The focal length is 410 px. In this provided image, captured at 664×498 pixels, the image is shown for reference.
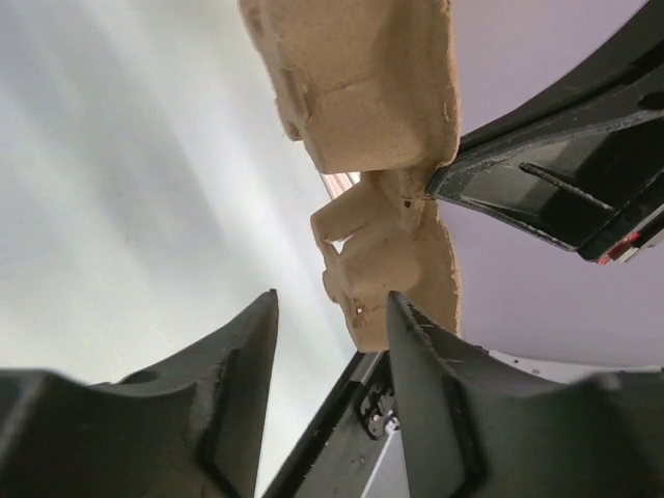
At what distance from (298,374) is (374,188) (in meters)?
0.310

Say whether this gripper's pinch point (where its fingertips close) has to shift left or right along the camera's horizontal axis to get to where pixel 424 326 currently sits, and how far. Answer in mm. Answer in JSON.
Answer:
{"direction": "right", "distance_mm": 25}

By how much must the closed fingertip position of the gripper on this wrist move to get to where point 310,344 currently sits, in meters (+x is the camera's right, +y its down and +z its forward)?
(-0.027, 0.091, 0.324)

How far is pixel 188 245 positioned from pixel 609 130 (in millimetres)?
302

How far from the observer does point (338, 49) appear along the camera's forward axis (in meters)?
0.129

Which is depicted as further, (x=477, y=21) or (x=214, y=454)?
(x=477, y=21)

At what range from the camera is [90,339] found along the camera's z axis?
10.91 inches

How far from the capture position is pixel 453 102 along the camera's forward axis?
12.9 centimetres

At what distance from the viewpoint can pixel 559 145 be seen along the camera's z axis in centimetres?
15.6

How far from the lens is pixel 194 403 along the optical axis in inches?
2.41

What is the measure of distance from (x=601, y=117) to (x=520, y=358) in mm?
851

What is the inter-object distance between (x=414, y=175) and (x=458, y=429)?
0.108 m

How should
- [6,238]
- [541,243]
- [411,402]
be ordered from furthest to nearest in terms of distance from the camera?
[541,243], [6,238], [411,402]

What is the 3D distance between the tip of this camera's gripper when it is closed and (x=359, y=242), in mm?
62

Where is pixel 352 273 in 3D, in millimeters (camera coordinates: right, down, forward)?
(8, 11, 205)

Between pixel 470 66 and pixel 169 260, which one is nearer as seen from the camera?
pixel 169 260

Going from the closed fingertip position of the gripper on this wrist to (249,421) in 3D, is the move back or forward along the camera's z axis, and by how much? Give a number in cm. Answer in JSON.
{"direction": "back", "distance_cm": 5.0}

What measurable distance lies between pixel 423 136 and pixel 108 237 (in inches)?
9.77

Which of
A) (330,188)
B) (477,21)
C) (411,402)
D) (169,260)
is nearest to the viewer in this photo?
(411,402)

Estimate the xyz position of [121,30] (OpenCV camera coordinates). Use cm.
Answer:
(-16.3, -16.9, 30.5)

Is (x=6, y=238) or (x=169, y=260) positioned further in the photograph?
(x=169, y=260)

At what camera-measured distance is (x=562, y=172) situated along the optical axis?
166 millimetres

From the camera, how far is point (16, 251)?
245 mm

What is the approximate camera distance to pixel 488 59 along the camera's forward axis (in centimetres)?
61.1

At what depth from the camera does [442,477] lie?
2.98 inches

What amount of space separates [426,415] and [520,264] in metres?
0.762

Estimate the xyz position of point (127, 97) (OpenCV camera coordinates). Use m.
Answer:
(-0.159, -0.118, 0.306)
